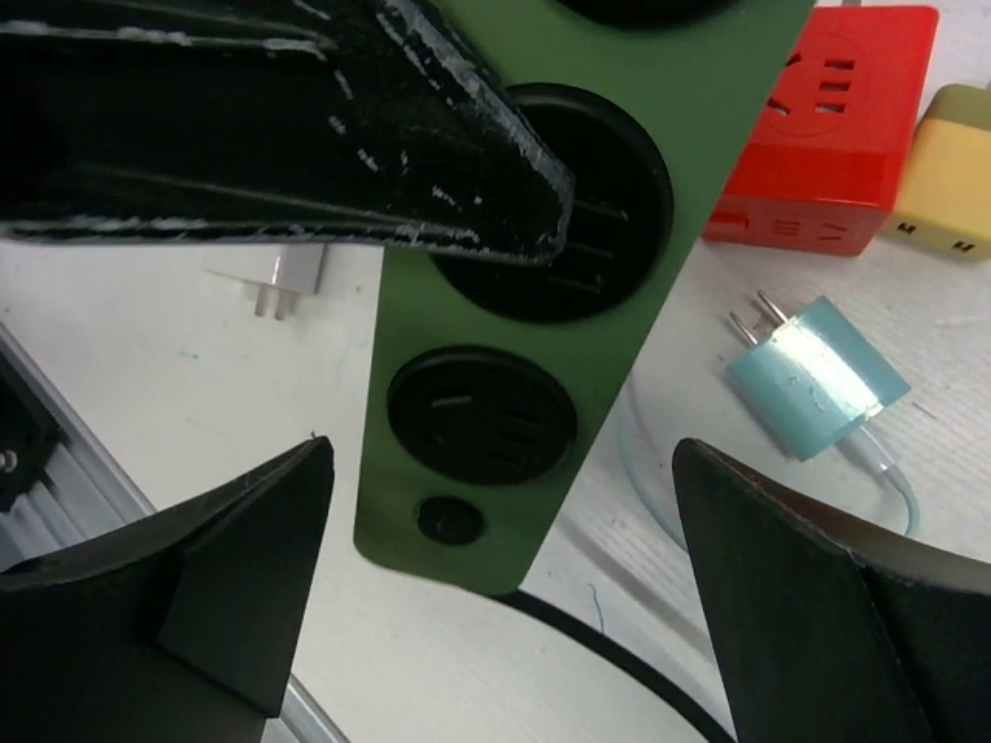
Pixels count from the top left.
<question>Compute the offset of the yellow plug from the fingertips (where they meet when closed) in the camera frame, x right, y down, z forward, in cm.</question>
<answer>(14.0, -7.2, 4.3)</answer>
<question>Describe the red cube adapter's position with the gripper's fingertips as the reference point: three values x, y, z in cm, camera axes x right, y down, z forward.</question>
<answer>(9.0, -7.6, 2.6)</answer>
